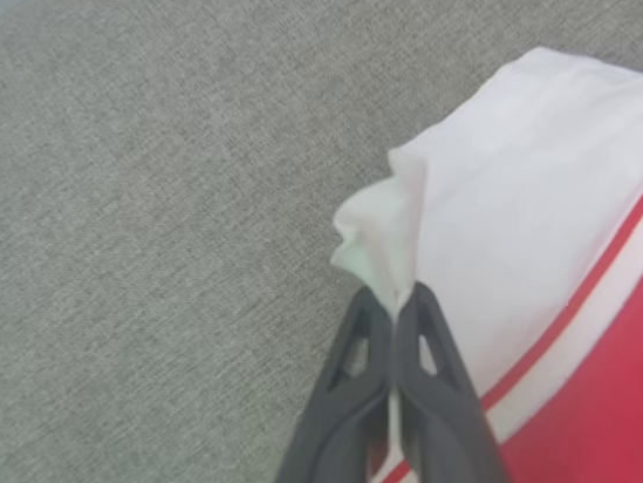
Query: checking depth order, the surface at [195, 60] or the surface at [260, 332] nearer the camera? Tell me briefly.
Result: The nearer one is the surface at [260, 332].
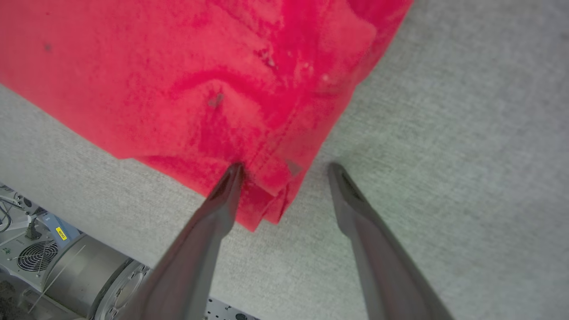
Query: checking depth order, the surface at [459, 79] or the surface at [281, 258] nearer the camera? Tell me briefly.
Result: The nearer one is the surface at [459, 79].
